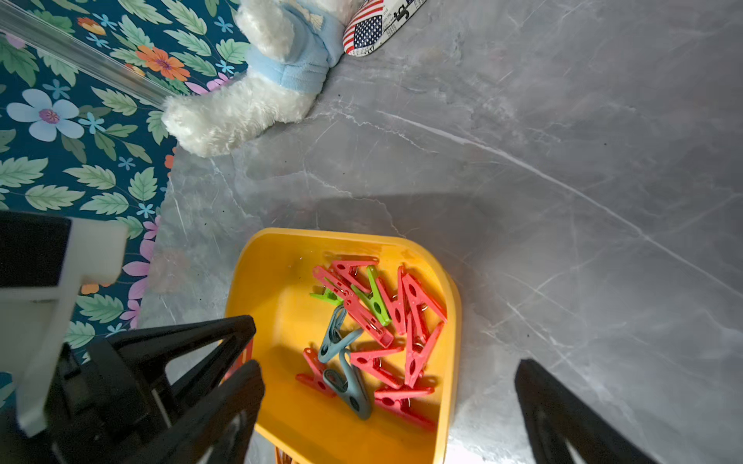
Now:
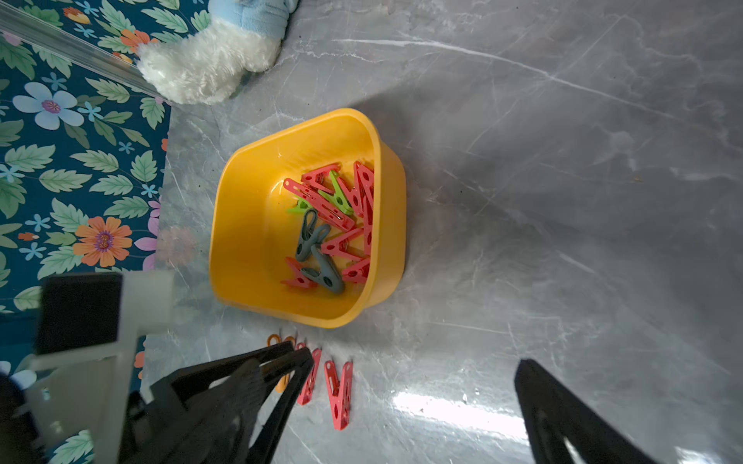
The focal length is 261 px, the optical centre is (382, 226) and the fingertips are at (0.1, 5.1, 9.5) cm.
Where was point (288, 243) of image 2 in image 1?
[308, 331]
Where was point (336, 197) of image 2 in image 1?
[374, 301]
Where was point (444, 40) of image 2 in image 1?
[514, 153]
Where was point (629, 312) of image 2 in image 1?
out of view
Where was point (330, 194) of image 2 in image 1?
[366, 295]
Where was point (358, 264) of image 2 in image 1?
[396, 393]
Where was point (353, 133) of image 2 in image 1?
[407, 248]
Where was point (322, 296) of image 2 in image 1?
[344, 413]
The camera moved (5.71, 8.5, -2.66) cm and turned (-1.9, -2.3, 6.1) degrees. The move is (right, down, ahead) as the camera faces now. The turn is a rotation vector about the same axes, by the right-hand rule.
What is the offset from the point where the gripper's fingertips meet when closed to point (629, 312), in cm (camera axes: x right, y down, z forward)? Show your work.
Match in image 1: out of view, so can't triangulate
Depth by eye ≈ 15.4 cm
Right of the camera ≈ 14.6 cm
Down from the camera ≈ 4.8 cm
Offset = (right, down, depth) - fingertips = (14.6, 4.8, 15.4) - (0.1, 5.1, 9.5) = (14.5, -0.3, 5.9) cm
Between the fingers? no
